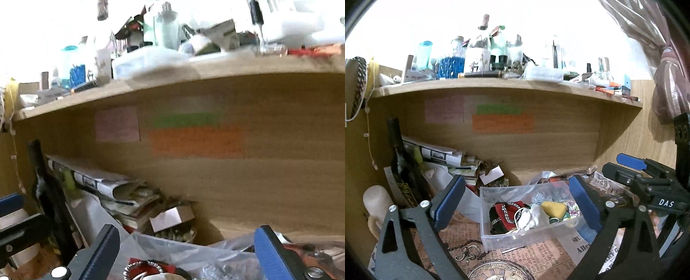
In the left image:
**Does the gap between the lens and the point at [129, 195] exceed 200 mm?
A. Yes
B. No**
A

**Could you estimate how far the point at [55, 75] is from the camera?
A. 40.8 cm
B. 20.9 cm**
A

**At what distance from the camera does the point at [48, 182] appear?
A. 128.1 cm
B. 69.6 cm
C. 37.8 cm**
C

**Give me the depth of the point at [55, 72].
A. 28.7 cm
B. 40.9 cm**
B

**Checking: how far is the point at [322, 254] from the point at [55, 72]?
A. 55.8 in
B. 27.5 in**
B

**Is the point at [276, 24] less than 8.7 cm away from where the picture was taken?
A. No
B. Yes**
A

